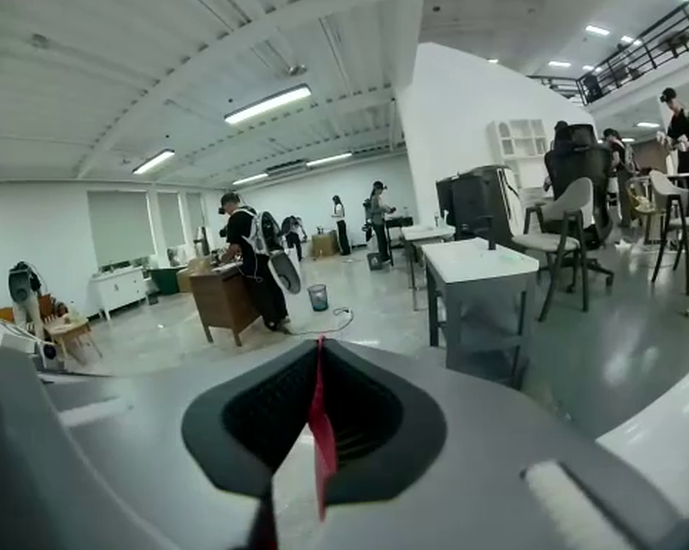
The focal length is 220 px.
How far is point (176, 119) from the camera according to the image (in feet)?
6.395

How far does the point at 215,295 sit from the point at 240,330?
433 millimetres

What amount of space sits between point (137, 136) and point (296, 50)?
2.709 metres

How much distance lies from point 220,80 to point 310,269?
3.822 meters

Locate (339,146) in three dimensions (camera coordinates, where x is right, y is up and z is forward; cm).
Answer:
(-6.7, 288.0, 429.7)

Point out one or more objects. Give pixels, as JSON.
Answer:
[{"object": "thin red strip", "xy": [319, 430]}]

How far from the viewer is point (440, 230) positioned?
80.00 inches

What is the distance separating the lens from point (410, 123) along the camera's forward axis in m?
2.324

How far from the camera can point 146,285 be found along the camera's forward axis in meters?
3.559

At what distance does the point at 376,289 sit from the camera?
3005mm

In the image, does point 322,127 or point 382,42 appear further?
point 322,127

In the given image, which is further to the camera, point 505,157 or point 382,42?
point 505,157

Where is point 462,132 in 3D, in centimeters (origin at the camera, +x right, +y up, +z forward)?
(188.4, 209.6, 266.8)

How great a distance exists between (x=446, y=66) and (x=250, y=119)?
134.88 inches

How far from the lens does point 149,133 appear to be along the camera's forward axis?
6.519ft

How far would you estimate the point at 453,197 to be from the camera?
2.420 m

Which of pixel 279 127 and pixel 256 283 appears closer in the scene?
pixel 256 283

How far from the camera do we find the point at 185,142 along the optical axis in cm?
265.0
